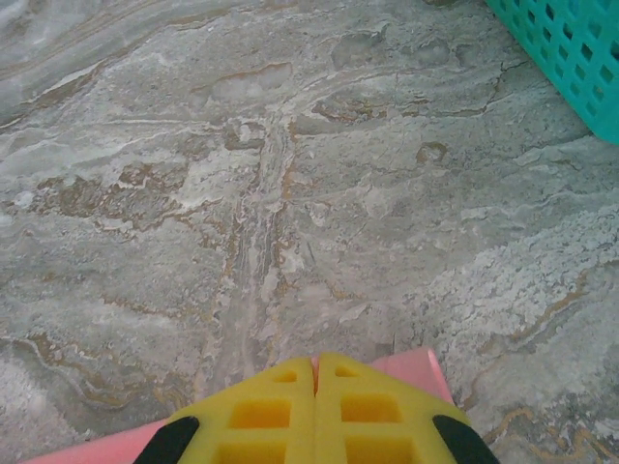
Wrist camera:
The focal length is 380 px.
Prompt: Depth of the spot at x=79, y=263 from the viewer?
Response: 0.230 meters

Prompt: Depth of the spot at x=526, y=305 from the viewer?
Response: 0.157 meters

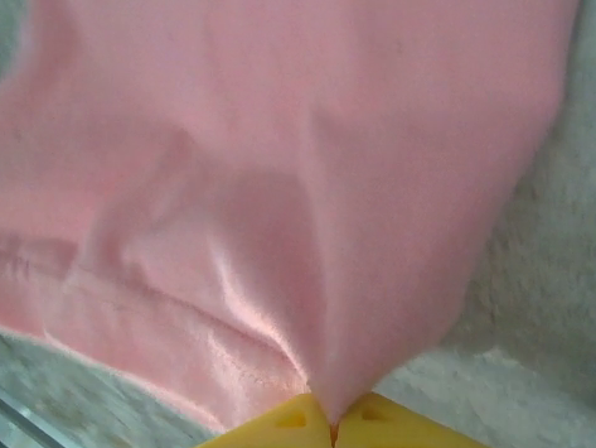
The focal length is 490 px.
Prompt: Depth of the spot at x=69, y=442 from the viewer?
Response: 0.244 meters

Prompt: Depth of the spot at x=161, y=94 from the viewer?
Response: 0.167 meters

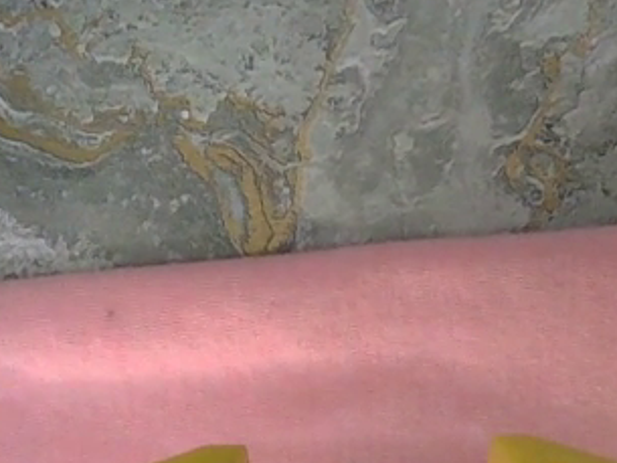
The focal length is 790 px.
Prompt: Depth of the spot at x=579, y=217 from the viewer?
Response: 0.124 meters

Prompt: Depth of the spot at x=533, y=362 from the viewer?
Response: 0.127 meters

